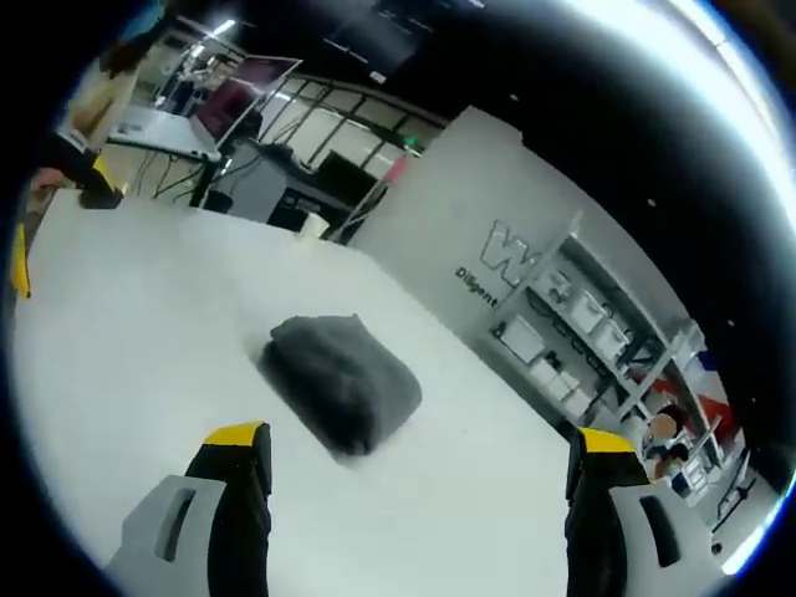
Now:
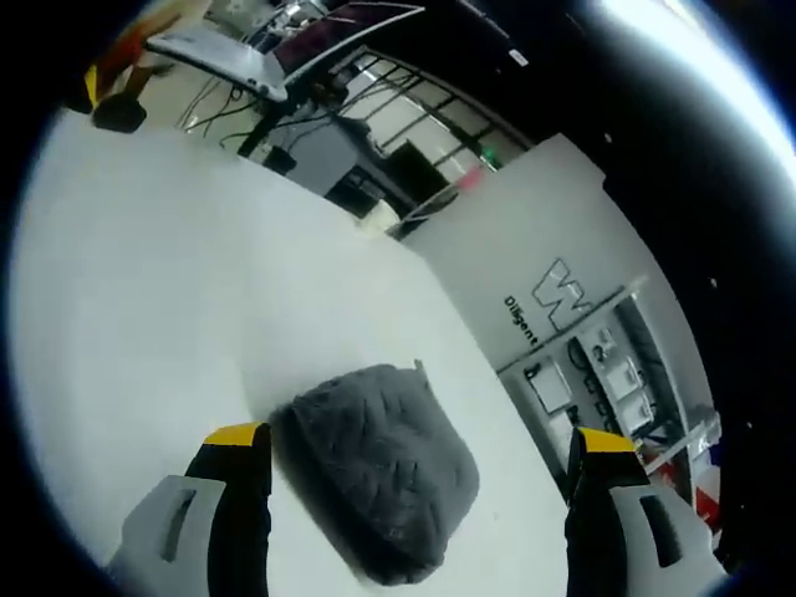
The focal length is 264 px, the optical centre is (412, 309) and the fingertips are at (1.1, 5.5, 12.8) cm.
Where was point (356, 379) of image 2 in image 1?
[308, 319]
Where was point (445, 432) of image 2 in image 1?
[380, 350]
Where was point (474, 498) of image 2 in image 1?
[419, 401]
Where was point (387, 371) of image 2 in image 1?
[331, 318]
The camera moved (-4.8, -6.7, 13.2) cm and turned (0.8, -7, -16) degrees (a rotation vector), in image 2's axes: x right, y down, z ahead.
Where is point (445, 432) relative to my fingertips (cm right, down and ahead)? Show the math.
Match in image 1: (380, 350)
Lens distortion: too large to triangulate
Depth ≈ 24.2 cm
Right of the camera ≈ 3.3 cm
Down from the camera ≈ 12.2 cm
From the fingertips = (right, down, depth) - fingertips = (3.3, 12.2, 24.2) - (1.1, 5.5, 12.8) = (2.2, 6.7, 11.4) cm
Would closing now pinch that exact spot? no
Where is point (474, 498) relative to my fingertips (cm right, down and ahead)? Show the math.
Match in image 1: (419, 401)
Lens distortion: too large to triangulate
Depth ≈ 22.8 cm
Right of the camera ≈ 6.7 cm
Down from the camera ≈ 20.5 cm
From the fingertips = (right, down, depth) - fingertips = (6.7, 20.5, 22.8) - (1.1, 5.5, 12.8) = (5.6, 15.0, 10.0) cm
Would closing now pinch that exact spot? no
